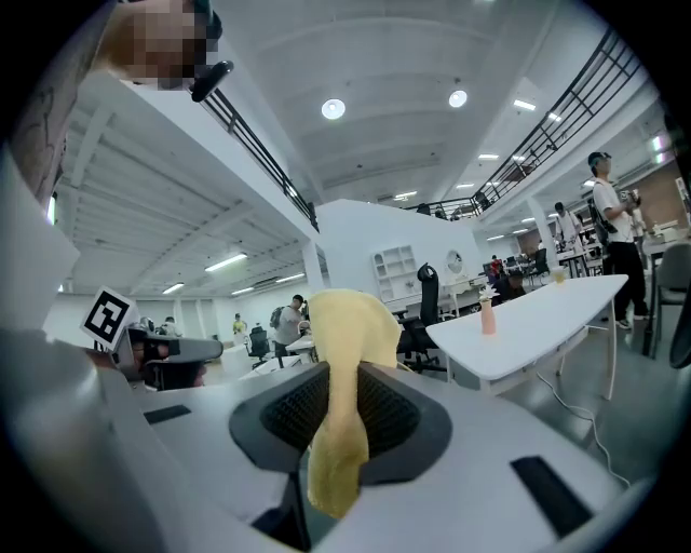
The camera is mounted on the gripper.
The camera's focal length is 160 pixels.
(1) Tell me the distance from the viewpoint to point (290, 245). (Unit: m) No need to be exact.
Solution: Its depth is about 3.63 metres.
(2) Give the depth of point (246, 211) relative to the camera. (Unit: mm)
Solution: 1794 millimetres, roughly.
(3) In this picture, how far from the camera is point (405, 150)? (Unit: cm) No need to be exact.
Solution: Maybe 502 centimetres.
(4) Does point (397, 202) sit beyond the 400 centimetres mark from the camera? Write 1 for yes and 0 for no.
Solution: 1
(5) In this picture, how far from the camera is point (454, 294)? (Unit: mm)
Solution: 3303 millimetres, roughly.
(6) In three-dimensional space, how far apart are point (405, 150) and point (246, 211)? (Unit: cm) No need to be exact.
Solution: They're about 627 centimetres apart.
